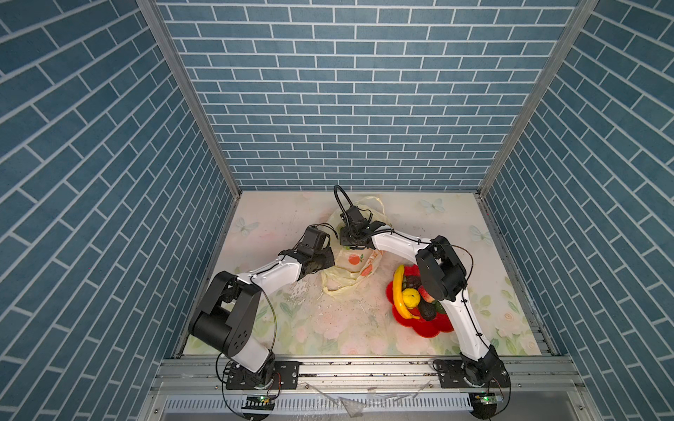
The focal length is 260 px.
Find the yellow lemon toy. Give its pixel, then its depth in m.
(411, 297), 0.844 m
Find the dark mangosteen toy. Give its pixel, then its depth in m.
(409, 281), 0.890 m
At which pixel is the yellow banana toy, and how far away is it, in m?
(397, 279), 0.872 m
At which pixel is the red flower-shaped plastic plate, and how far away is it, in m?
(433, 328), 0.807 m
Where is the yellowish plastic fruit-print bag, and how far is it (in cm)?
(352, 267), 98.2 cm
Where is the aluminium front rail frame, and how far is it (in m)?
(326, 390), 0.732 m
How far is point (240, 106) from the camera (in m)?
0.94
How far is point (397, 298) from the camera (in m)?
0.84
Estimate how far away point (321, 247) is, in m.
0.76
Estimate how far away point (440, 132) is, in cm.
103.2
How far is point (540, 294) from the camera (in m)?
0.91
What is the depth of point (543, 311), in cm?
89.4
